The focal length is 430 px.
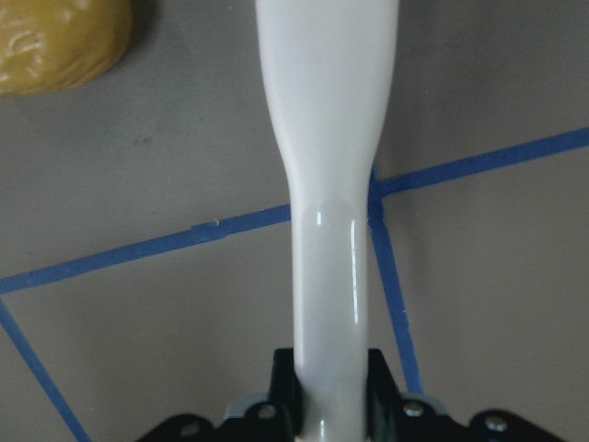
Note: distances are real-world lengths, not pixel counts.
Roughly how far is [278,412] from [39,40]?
0.531 feet

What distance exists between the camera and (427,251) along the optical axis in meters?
0.247

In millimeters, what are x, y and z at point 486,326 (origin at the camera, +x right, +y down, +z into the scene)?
(116, 67, 265)

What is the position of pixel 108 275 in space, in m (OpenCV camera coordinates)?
(-0.116, 0.035, 0.256)

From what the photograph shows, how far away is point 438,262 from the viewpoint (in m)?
0.250

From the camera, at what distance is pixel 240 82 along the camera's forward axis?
0.212m

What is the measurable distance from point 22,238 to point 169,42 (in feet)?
0.473

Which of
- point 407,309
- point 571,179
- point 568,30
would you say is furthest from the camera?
point 407,309

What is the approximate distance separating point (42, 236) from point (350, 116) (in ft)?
0.707

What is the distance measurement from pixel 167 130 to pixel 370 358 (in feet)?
0.500

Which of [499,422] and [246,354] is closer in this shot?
[499,422]

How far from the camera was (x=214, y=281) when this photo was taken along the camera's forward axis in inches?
10.15

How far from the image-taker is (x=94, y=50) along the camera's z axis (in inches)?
6.91

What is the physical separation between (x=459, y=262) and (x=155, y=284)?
0.597 feet

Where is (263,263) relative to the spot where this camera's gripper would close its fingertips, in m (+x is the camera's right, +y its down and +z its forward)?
(-0.032, -0.033, 0.093)

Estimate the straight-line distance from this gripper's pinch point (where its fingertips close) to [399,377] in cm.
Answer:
14.1

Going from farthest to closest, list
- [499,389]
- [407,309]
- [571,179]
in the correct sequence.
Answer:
[499,389] > [407,309] > [571,179]

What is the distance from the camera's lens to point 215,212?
0.788 ft

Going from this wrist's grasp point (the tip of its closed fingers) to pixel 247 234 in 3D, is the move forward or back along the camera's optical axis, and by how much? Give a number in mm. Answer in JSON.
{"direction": "forward", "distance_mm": 86}

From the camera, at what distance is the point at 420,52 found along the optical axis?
0.206m

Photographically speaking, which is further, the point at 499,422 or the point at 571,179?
the point at 571,179

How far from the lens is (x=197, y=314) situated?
0.875 feet

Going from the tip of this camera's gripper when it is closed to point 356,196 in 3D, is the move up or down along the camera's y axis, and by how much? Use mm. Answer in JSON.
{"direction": "up", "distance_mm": 66}

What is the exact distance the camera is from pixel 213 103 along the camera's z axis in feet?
0.710

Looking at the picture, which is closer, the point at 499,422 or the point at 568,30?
the point at 499,422

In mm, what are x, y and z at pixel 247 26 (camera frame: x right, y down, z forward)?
(-25, -91, 202)
